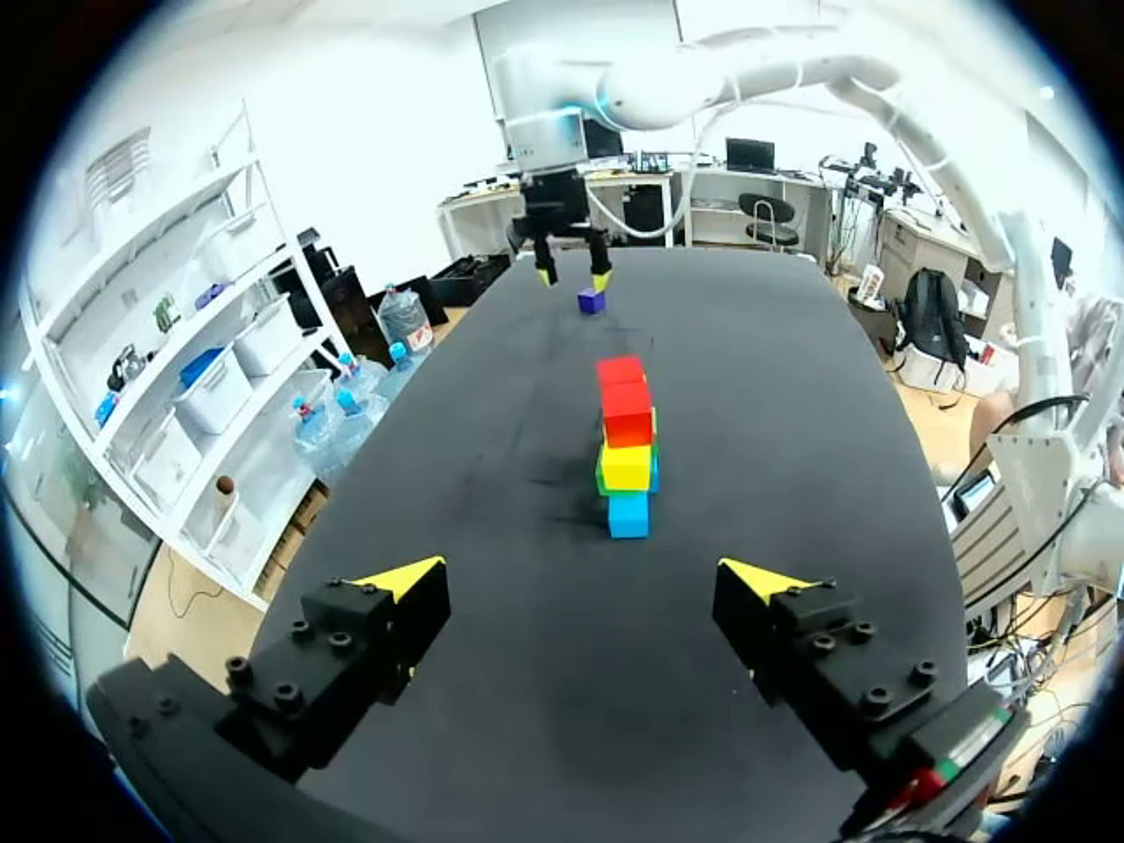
The red cube near (626, 403) measures 3 centimetres across.
The nearer to the camera, of the small purple cube near (590, 302) and the red cube near (626, 403), is the red cube.
At full length, the red cube near (626, 403) measures close to 4 centimetres.
The photo places the yellow cube near (626, 466) at a depth of 24 centimetres.
